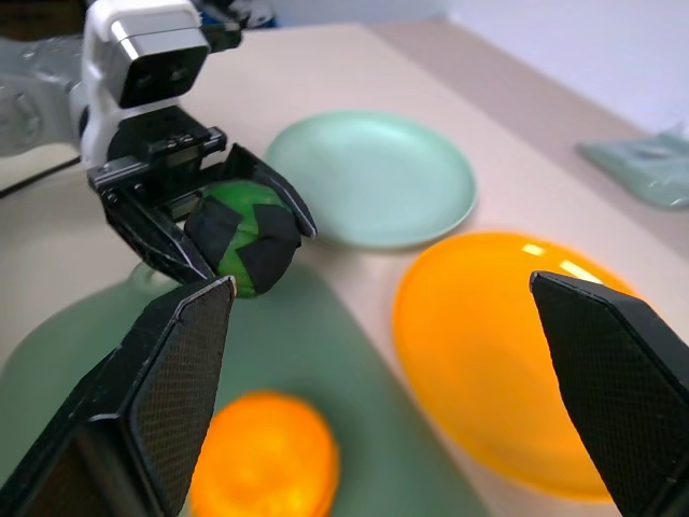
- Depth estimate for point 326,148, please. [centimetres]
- ~43.7 cm.
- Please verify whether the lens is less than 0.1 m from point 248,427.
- No.
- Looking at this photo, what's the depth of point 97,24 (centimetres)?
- ~17.2 cm.
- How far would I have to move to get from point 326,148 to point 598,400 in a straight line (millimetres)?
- ~391 mm.
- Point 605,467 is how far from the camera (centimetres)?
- ~7.3 cm.
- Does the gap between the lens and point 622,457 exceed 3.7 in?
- No.
